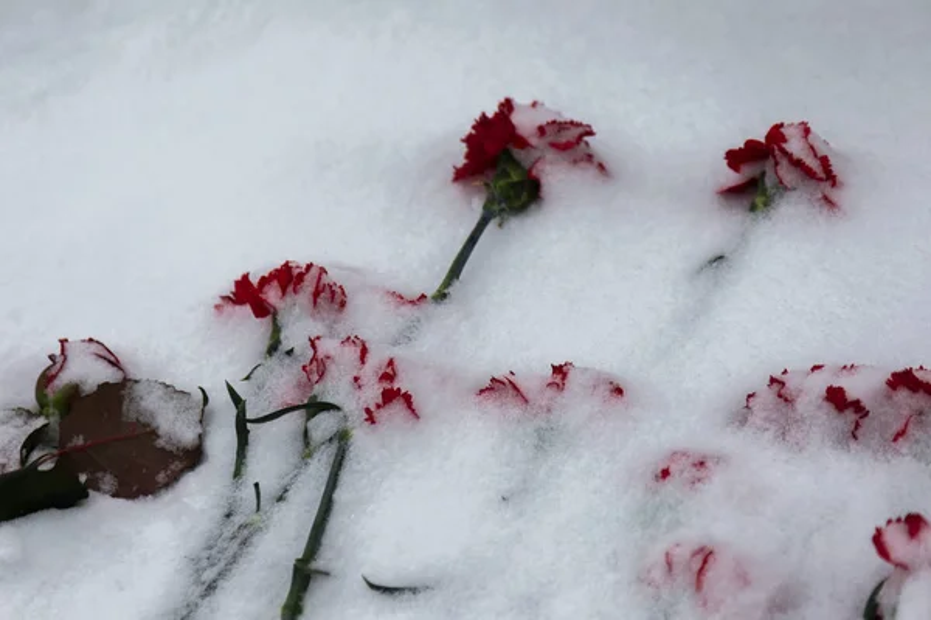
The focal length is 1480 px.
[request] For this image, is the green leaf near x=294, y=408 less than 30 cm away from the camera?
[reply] nope
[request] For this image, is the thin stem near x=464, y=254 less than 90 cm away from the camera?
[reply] yep
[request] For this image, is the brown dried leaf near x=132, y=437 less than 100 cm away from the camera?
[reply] yep
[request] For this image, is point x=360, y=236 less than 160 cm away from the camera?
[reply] yep
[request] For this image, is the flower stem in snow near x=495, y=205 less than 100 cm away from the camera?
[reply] yep
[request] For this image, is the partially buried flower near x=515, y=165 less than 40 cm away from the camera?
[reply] nope
